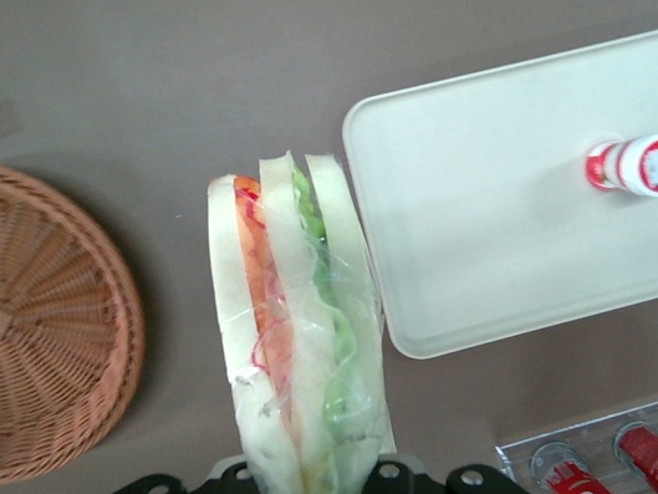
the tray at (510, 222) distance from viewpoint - 0.477 m
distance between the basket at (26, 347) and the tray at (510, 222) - 0.486 m
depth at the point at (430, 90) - 0.457 m
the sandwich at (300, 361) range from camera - 0.125 m
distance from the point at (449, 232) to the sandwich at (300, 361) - 0.376 m
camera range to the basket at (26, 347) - 0.471 m
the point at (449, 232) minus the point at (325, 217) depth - 0.318 m
